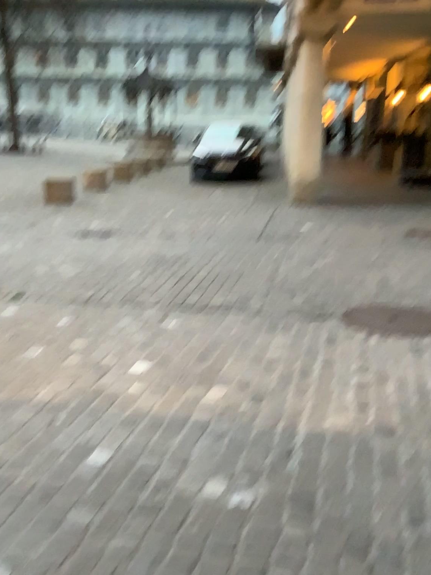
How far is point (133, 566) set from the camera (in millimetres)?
1829

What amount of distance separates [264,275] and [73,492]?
9.52 feet

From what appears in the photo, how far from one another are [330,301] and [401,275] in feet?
2.71

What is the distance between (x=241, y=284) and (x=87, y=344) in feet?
4.69

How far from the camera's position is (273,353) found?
3.61 meters

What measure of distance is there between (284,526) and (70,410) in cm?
131

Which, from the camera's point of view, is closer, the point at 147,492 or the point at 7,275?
the point at 147,492

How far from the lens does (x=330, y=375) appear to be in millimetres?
3318

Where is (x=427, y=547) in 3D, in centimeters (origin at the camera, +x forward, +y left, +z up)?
(195, -70, -85)

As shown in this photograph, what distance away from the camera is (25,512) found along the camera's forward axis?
2104 mm

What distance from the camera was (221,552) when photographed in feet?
6.23

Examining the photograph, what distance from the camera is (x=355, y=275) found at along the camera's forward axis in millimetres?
4873

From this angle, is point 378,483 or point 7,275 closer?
point 378,483

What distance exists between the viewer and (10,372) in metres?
3.31

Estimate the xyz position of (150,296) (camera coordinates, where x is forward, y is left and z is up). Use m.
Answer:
(4.51, 0.48, -0.06)

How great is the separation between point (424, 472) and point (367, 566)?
2.06ft

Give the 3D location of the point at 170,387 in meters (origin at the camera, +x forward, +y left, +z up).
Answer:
(3.16, 0.24, -0.52)

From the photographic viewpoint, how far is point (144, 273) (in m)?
4.87

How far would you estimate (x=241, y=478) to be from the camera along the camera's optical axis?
2311mm

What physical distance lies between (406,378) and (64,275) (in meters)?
2.77
